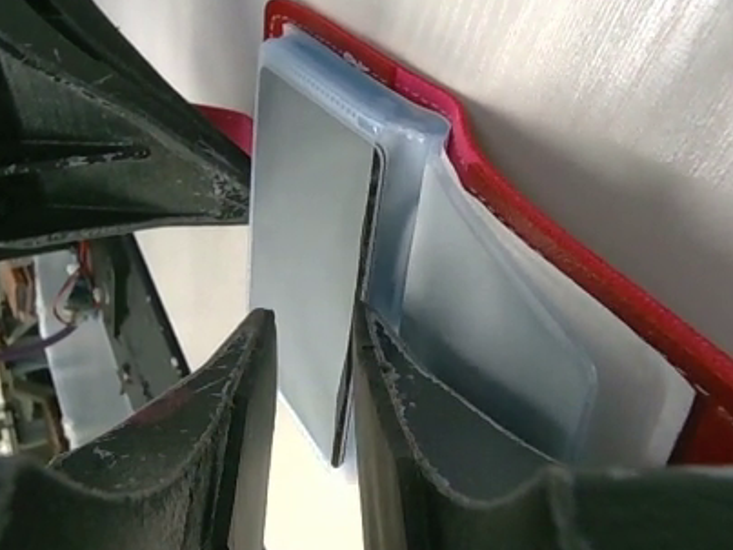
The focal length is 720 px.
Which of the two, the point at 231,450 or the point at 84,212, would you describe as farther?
the point at 84,212

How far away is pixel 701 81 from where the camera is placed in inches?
3.63

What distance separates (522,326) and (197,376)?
5.3 centimetres

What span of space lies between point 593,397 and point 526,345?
0.016 metres

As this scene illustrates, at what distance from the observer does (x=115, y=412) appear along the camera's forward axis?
0.549 meters

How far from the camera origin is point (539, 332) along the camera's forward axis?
0.381 ft

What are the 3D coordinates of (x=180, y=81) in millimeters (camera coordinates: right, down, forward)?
(-73, -76, 272)

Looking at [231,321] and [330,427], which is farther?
[231,321]

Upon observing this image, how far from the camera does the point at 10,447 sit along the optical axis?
10.315 ft

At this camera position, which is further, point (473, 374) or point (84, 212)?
point (84, 212)

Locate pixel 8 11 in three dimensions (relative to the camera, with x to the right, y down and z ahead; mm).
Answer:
(-85, -62, 161)

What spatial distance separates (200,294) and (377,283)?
0.558 ft

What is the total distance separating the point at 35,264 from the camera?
84.8 centimetres

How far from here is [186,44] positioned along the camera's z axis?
257mm

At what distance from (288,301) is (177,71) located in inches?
5.20

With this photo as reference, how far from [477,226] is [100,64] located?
111 mm

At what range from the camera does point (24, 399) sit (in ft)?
10.446

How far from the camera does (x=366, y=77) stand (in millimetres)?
151

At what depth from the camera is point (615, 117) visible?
104 millimetres

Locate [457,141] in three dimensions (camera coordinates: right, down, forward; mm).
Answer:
(17, -25, 131)

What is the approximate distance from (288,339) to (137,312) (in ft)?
0.801

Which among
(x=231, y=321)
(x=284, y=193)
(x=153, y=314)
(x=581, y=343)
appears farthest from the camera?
(x=153, y=314)

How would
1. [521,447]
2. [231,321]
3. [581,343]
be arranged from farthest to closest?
[231,321], [581,343], [521,447]
